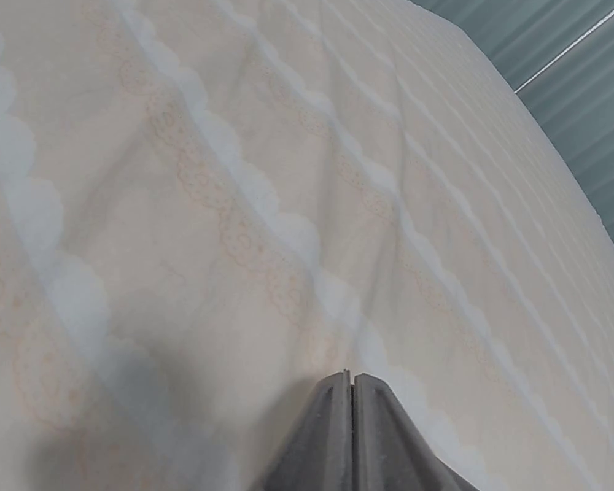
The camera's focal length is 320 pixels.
Pick the farther one: point x=120, y=73 or point x=363, y=447. Reply in plain English.

Point x=120, y=73, by depth.

What depth does the camera see point x=215, y=46 at? A rough figure will do. Reply in plain English.

Point x=215, y=46 sits about 158 mm away.

Is the camera closer to point x=96, y=199 than to point x=241, y=245?

Yes

